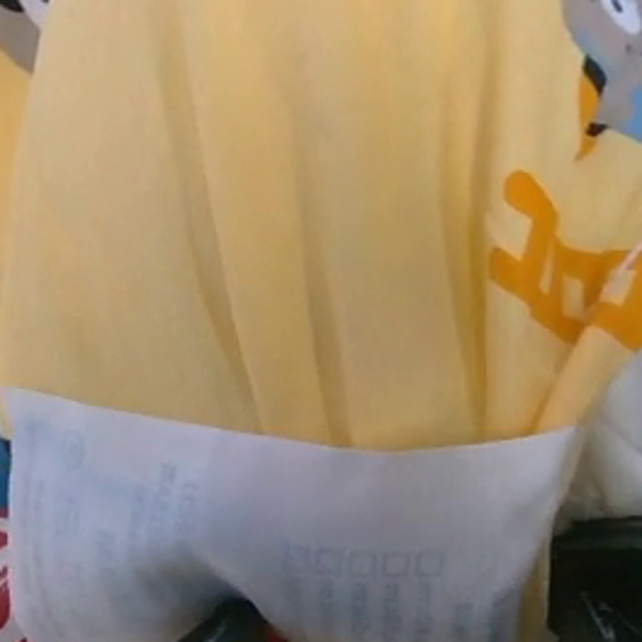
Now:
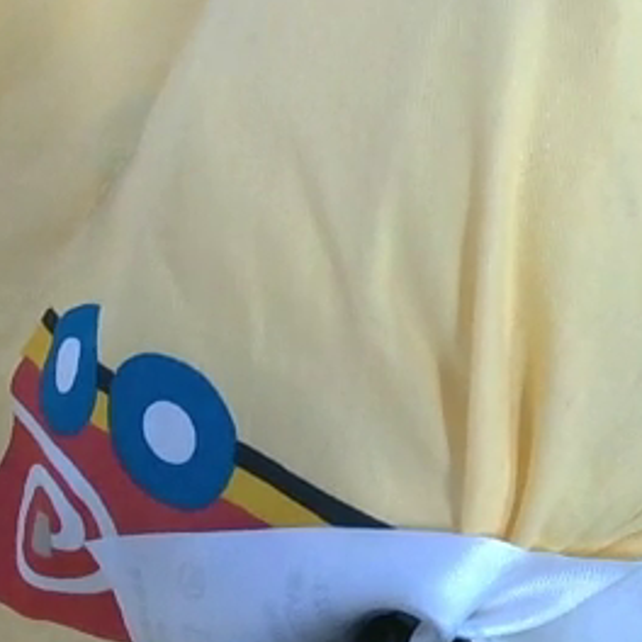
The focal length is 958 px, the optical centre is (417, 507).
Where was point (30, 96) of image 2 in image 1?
[3, 234]
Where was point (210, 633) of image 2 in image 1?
out of view
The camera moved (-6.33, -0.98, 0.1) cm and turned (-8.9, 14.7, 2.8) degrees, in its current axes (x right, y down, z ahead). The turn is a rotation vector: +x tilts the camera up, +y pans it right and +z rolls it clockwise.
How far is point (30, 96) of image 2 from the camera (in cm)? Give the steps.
Same point in image 1: (3, 234)
Lens distortion: small
With the camera's turn undone = (3, 234) rotated by (8.9, -14.7, -2.8) degrees = (-397, 31)
Disparity in x = -397 - 30 = -427 px
Pixels from centre = -397 - 417 = -814 px
Depth = (focal length × move right - pixels from centre × move ahead) / disparity = (958 × (-6.33) - (-814) × 0.1) / (-427) = (-6064.14 - (-81.4)) / (-427) = -5982.74 / (-427) = 14.0 cm
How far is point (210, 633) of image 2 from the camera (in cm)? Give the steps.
Same point in image 1: out of view, so can't triangulate
Depth by eye ≈ 12.9 cm
